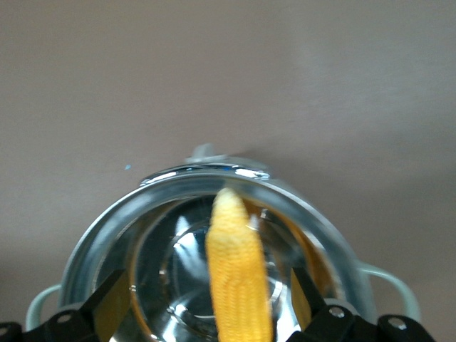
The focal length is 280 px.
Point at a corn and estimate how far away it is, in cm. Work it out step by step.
Location: (239, 292)
Opposite edges: (209, 270), (263, 263)
Size in the image = sqrt((263 - 209)**2 + (270 - 263)**2) = 54 px
Physical size ~ 3.8 cm
Depth = focal length * physical size / size in the image = 280 * 3.8 / 54 = 19.7 cm
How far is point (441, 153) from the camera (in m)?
0.30
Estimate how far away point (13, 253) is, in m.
0.36
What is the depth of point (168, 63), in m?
0.33
